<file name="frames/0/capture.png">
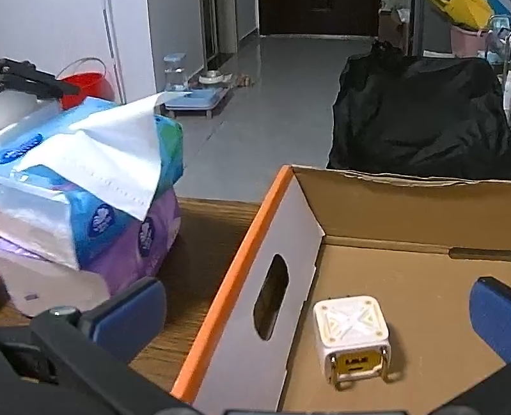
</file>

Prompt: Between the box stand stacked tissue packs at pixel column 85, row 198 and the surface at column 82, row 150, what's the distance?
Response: 4.2 cm

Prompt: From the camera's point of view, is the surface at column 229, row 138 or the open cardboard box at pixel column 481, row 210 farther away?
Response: the surface at column 229, row 138

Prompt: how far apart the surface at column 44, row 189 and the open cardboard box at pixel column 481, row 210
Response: 31.0 cm

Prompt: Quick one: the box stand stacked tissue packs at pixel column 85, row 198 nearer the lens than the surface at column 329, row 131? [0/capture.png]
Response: yes

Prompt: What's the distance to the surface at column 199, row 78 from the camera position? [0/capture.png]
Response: 296.9 cm

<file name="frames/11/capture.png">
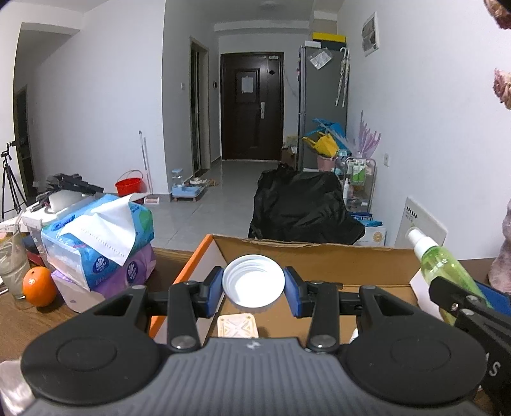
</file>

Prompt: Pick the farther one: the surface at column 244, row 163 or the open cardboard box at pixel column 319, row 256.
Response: the surface at column 244, row 163

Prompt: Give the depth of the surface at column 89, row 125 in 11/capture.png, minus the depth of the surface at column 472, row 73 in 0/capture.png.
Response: 104.4 cm

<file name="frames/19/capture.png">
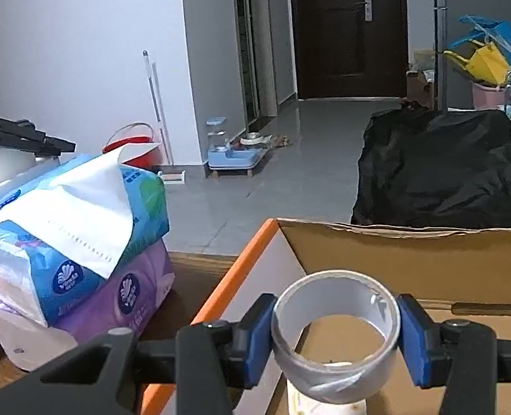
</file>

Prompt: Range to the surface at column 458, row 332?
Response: 9.6 cm

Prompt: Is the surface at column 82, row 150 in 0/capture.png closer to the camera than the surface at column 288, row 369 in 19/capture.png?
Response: no

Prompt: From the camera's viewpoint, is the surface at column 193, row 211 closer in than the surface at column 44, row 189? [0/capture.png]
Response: no

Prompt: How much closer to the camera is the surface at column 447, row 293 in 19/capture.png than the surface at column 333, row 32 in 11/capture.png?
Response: 220.3 cm

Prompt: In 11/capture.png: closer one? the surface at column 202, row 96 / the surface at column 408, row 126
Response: the surface at column 408, row 126

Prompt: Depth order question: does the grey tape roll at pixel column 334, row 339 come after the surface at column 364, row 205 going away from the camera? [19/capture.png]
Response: no

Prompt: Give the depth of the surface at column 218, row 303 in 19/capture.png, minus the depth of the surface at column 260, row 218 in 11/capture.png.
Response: -95.1 cm

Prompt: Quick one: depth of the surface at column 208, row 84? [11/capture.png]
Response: 344.4 cm

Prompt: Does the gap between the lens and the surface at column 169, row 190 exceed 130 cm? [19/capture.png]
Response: yes

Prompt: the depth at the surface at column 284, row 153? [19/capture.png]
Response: 299.4 cm

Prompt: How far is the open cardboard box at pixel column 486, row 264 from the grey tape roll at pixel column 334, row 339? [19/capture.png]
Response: 12.1 cm

